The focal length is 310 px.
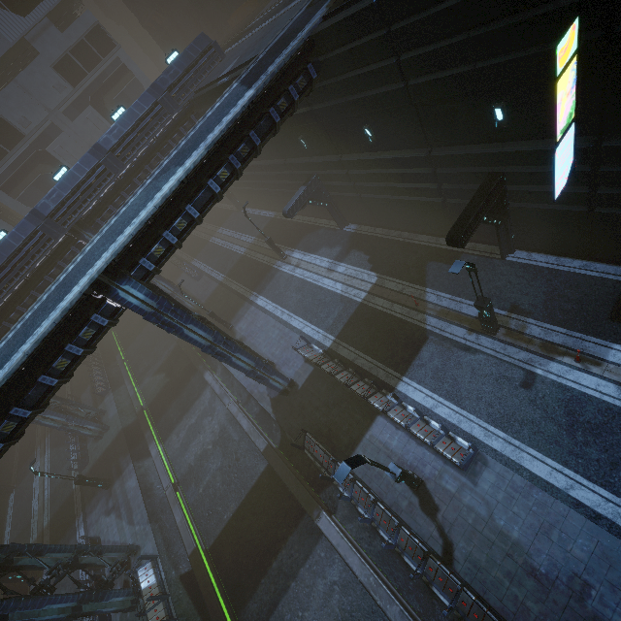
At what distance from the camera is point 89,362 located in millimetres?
36375

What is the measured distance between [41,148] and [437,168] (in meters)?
46.6

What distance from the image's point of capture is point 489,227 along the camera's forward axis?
15922 millimetres

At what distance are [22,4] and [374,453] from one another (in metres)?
55.7

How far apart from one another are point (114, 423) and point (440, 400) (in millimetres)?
27976

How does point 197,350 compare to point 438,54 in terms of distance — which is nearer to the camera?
point 438,54

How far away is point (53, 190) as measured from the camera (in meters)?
20.7

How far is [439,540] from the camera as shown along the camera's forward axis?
1146cm

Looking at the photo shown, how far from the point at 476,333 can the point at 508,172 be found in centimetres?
700

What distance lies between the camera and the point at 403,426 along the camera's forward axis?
1302cm

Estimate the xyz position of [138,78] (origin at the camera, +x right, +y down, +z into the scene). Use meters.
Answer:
(-22.69, -30.62, 40.91)

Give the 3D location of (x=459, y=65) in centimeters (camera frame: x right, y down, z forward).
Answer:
(497, -818, 1037)

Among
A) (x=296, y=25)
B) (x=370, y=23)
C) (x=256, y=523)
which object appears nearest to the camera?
(x=370, y=23)

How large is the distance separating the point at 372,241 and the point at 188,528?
70.5 feet

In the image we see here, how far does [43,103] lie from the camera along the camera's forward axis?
3631cm

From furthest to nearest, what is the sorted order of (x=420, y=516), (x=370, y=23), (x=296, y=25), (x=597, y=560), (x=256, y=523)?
(x=256, y=523) → (x=296, y=25) → (x=420, y=516) → (x=370, y=23) → (x=597, y=560)

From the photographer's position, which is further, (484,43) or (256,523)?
(256,523)

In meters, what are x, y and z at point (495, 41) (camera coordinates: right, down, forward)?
(5.46, -7.95, 9.17)

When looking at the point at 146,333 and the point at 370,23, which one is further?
the point at 146,333

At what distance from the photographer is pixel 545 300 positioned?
45.3 ft

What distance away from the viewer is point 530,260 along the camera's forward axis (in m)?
15.1

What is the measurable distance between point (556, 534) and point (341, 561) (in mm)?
8534

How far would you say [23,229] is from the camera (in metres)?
20.2
